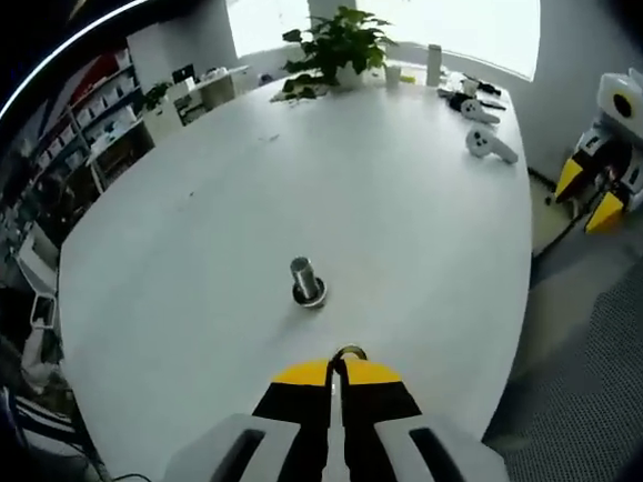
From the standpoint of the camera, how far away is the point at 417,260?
0.271 meters

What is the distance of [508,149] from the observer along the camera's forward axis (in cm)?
36.9

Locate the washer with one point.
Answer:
(348, 349)

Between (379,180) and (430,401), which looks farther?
(379,180)

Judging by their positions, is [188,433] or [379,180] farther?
[379,180]

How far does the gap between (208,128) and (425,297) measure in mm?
853

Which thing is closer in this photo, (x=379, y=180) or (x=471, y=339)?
(x=471, y=339)

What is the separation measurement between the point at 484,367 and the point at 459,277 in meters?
0.114

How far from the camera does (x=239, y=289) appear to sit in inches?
10.91

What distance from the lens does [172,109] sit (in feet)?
6.606

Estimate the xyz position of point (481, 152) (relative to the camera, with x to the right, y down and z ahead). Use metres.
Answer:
(0.341, -0.198, 0.396)

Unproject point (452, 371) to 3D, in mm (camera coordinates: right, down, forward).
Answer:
(131, 130, 182)

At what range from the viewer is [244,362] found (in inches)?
8.56

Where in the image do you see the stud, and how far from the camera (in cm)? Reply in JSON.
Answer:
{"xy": [307, 282], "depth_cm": 21.7}

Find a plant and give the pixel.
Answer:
(333, 46)

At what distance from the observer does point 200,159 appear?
54.1cm

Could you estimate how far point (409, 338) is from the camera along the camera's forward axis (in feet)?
0.702

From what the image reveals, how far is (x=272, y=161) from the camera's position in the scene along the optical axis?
1.507 ft

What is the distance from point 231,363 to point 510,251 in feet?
1.285

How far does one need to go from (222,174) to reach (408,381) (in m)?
0.490
